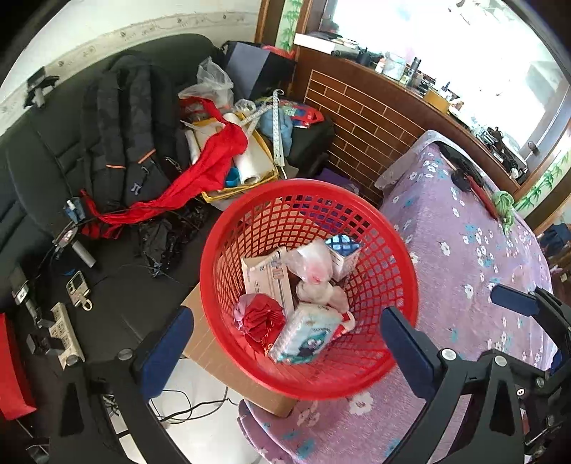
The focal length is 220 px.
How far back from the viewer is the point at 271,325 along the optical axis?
21.2 cm

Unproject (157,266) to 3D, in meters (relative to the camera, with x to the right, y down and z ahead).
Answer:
(-0.314, 0.052, 0.475)

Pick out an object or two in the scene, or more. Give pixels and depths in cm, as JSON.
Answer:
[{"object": "red basket", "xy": [311, 286], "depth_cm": 22.6}]

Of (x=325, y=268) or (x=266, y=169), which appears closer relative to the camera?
(x=325, y=268)

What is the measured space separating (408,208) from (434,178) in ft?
0.388

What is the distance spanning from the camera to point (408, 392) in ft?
0.539

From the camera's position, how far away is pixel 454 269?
26.2cm

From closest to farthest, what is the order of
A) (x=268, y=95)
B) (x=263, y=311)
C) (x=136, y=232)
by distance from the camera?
(x=263, y=311), (x=136, y=232), (x=268, y=95)

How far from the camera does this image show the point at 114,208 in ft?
1.573

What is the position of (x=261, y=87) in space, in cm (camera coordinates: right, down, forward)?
(-10.5, -69.5, 78.0)

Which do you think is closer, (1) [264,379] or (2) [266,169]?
(1) [264,379]

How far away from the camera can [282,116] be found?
0.774 m

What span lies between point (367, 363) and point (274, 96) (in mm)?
1022

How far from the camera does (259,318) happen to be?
204 millimetres

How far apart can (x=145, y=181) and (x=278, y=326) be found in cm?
52.9

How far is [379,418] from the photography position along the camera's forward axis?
0.148 m

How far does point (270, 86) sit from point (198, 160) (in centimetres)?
61.1

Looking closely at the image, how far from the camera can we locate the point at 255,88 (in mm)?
757
